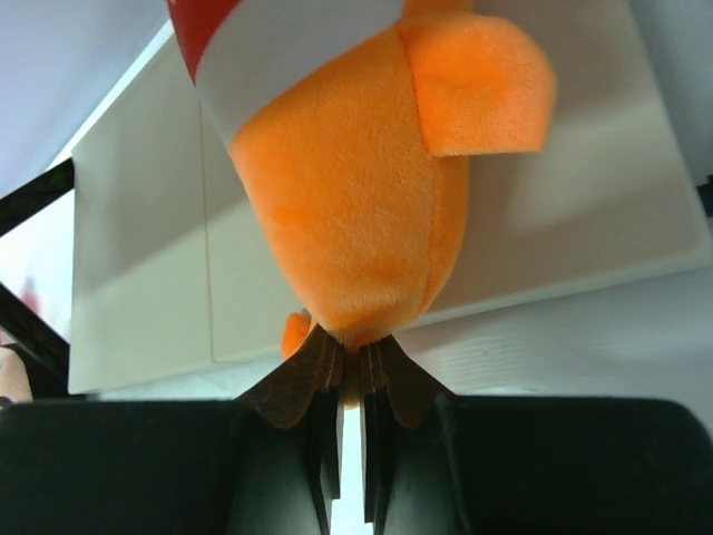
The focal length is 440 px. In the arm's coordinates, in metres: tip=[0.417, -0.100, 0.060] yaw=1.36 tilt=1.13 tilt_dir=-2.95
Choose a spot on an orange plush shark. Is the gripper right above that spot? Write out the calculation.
Orange plush shark: at (352, 108)
Spot straight below the gripper: (427, 320)
Gap right in the image ≈ 0.031 m, ignoring height (the point only appears left of the landing spot because of the viewpoint)
Gap up in the image ≈ 0.054 m
Image right, in the arm's axes = (cos(yaw), sin(yaw)) = (cos(1.36), sin(1.36)) = (0.209, 0.978)
Image up, in the arm's axes = (-sin(yaw), cos(yaw)) = (-0.978, 0.209)
Move = gap right × image right + gap up × image up = 0.031 × (0.209, 0.978) + 0.054 × (-0.978, 0.209) = (-0.046, 0.042) m
Target = tip + move = (0.417, -0.100) + (-0.046, 0.042) = (0.371, -0.058) m
Length of the move = √((-0.046)² + 0.042²) = 0.062 m
Lined up (within 0.02 m)? 0.062 ≥ 0.02, so no
